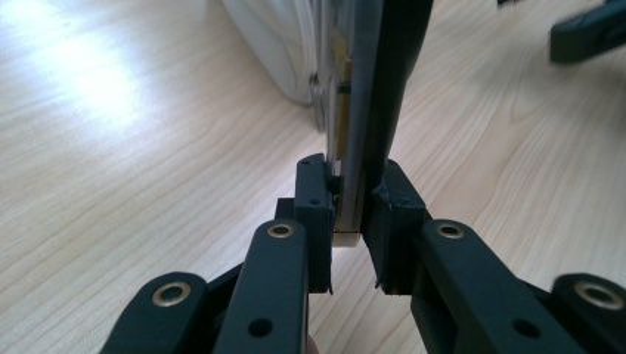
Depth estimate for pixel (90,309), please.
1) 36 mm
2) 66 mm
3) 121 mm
3
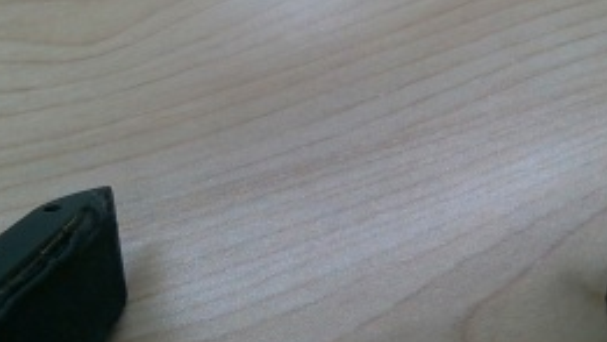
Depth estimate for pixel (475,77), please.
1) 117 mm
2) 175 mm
1
